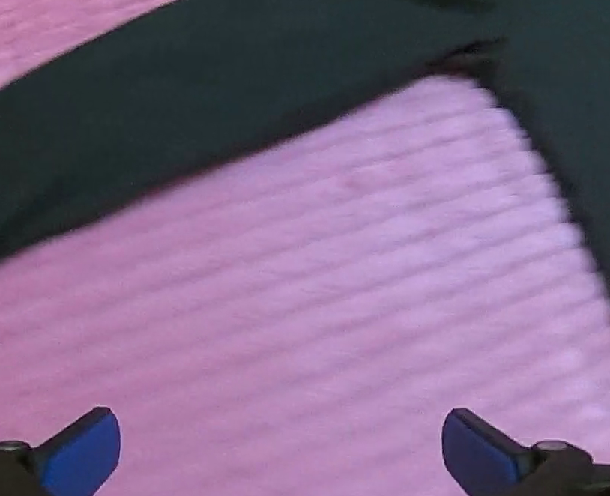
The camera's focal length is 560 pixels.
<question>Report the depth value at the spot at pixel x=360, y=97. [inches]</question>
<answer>~13.4 in.</answer>
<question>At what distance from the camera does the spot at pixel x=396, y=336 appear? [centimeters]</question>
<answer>~28.7 cm.</answer>
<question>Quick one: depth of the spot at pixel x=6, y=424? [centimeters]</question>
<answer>~25.5 cm.</answer>
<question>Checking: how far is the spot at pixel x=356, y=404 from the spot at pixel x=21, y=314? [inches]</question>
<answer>~7.4 in.</answer>
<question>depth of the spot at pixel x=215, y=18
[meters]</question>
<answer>~0.355 m.</answer>
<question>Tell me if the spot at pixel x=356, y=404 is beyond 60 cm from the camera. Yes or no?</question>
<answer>No.</answer>
